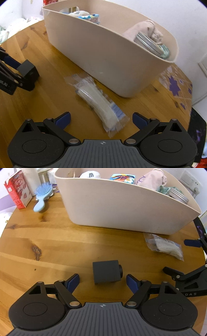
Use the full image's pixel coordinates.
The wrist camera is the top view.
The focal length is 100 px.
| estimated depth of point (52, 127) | 2.9 in |
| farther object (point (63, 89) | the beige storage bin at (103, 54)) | point (63, 89) |
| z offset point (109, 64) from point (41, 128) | 2.3 in |
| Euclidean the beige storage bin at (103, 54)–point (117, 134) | 5.1 in |
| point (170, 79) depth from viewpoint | 9.9 in |
